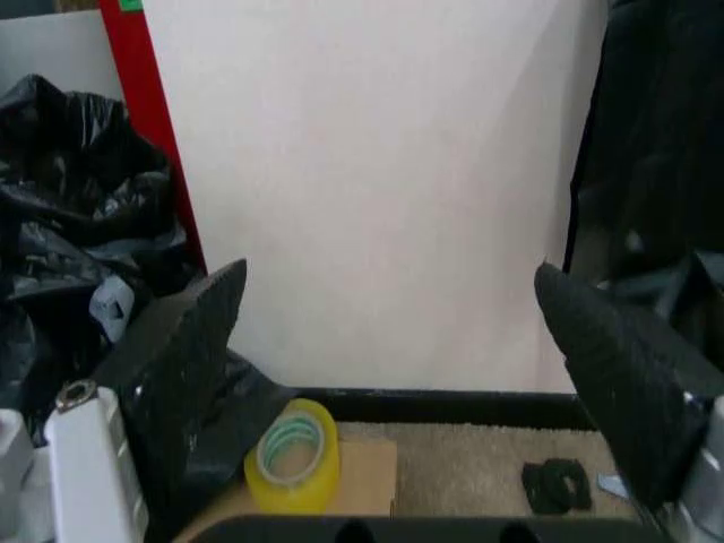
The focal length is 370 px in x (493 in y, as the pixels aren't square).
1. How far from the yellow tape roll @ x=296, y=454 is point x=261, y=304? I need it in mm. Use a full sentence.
The estimated distance from the yellow tape roll @ x=296, y=454 to point x=261, y=304 is 173 millimeters.
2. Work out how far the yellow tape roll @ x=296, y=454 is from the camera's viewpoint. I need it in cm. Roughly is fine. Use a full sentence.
The camera sees the yellow tape roll @ x=296, y=454 at a depth of 50 centimeters.
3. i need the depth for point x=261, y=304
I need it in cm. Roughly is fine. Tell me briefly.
From the lens, point x=261, y=304 is about 56 centimeters away.
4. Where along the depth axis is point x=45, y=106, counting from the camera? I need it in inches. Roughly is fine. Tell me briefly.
The camera sees point x=45, y=106 at a depth of 22 inches.
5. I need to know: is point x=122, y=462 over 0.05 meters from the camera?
Yes
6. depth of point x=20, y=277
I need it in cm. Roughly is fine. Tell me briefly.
From the lens, point x=20, y=277 is about 43 centimeters away.
